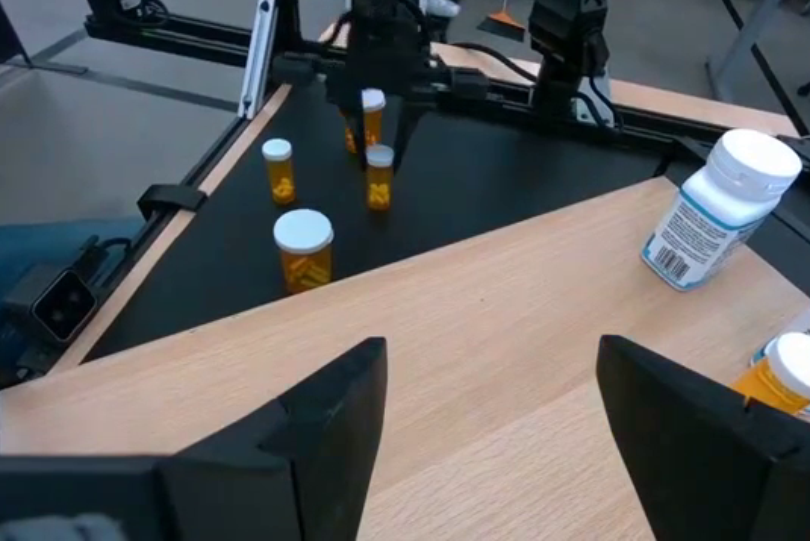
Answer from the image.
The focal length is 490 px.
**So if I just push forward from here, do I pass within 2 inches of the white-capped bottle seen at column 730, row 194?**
no

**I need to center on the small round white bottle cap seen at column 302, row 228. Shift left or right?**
left

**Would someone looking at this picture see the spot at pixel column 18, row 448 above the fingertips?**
no

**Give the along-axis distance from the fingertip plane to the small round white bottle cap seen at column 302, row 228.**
about 28.3 centimetres

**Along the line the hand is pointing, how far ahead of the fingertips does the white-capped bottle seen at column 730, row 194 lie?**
about 14.6 centimetres

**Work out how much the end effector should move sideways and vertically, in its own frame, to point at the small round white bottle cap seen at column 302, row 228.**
12.5 centimetres left, 5.1 centimetres down

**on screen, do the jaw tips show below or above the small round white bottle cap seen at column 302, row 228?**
below

